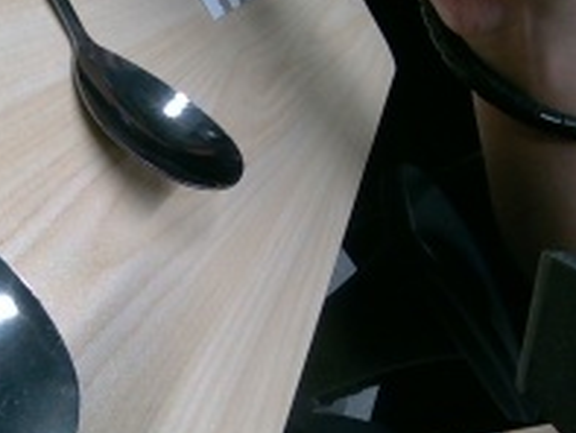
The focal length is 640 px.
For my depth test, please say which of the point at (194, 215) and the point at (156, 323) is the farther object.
The point at (194, 215).

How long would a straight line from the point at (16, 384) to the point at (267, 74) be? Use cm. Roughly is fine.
20 cm.

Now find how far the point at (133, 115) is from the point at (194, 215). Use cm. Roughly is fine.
4 cm.

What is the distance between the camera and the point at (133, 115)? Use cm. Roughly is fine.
15 cm.

